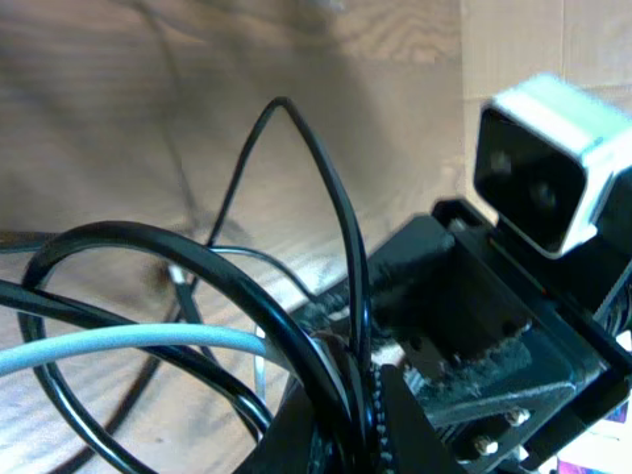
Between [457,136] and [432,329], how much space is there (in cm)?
66.3

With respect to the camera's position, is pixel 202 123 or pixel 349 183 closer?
pixel 202 123

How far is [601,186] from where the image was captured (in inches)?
4.32

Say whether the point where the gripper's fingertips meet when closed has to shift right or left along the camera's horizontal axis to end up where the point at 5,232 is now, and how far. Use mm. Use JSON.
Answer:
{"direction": "left", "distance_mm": 130}

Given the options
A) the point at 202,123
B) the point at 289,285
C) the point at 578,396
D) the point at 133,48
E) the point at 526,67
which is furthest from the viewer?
the point at 526,67

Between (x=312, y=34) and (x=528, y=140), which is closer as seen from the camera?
(x=528, y=140)

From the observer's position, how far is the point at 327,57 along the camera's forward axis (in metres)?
0.374

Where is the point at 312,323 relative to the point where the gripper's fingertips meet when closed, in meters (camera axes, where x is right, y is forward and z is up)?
(-0.008, 0.056, 0.004)

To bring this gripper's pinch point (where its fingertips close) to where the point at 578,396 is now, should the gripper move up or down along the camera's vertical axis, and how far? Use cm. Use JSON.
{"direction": "down", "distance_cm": 1.9}

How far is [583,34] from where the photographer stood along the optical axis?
0.659 meters

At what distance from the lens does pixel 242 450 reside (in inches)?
12.17

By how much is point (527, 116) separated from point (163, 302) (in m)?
0.206

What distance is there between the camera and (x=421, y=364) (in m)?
0.178

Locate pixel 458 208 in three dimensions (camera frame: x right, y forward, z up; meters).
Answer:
(0.062, 0.182, 0.012)

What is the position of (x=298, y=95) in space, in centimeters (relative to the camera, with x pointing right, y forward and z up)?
(-1.3, 34.1, 11.2)

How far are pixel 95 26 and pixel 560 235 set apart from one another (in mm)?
216

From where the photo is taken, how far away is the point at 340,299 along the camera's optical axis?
15.3 cm

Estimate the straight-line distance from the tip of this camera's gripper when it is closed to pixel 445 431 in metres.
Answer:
0.067

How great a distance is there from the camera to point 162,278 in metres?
0.244

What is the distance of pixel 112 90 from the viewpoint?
0.213m

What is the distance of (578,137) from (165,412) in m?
0.245

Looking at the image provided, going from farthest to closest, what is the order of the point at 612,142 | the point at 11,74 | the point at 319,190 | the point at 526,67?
1. the point at 526,67
2. the point at 319,190
3. the point at 11,74
4. the point at 612,142

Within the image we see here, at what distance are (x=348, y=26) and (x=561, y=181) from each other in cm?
34.5

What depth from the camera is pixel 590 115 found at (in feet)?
0.357

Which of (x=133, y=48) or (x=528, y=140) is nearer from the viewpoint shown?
(x=528, y=140)

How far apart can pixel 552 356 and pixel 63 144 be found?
0.210 metres

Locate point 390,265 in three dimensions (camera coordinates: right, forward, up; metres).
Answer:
(0.027, 0.153, -0.010)
